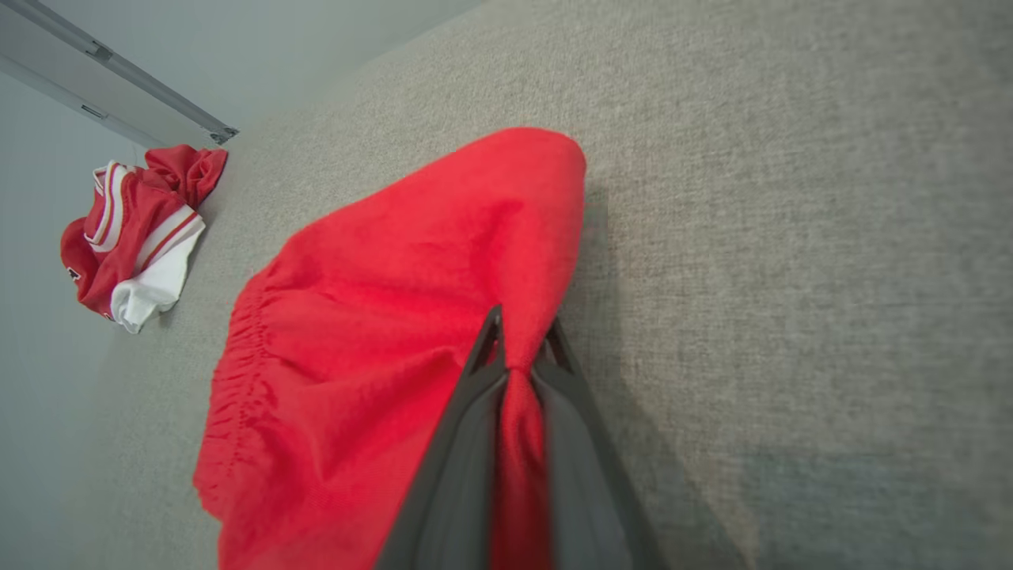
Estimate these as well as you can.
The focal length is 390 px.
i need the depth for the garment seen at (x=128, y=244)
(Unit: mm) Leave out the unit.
295
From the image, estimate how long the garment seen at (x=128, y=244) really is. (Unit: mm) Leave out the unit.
163
